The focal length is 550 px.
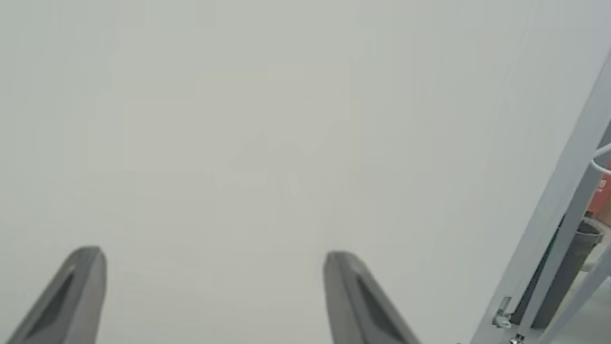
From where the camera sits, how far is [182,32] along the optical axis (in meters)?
0.470

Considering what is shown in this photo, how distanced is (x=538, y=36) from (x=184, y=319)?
1.360ft

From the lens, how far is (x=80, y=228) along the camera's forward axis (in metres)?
0.505

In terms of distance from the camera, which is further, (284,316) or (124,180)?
(284,316)

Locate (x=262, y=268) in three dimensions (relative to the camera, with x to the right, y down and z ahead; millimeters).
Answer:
(-43, 96, 550)

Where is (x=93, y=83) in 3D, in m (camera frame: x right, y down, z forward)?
(-0.185, -0.079, 0.469)

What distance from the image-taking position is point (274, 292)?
1.839 feet

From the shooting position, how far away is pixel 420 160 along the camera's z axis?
542mm

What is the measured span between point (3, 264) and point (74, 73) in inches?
8.16

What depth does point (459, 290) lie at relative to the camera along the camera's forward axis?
1.949 feet

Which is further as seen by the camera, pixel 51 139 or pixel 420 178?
pixel 420 178

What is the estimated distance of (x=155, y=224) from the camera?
0.517 meters

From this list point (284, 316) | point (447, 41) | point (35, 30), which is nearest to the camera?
point (35, 30)

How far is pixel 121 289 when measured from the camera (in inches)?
20.81

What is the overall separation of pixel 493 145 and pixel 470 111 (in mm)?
41

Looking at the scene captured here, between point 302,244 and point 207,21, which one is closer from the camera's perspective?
point 207,21

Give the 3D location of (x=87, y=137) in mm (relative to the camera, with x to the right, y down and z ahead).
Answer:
(-198, -33, 482)

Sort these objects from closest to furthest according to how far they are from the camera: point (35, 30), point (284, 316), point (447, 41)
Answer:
point (35, 30) < point (447, 41) < point (284, 316)

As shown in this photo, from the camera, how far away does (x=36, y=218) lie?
1.624 feet

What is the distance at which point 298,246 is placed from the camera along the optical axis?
54.9 cm

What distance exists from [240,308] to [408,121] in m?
0.242

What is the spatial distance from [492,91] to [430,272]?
0.181 metres
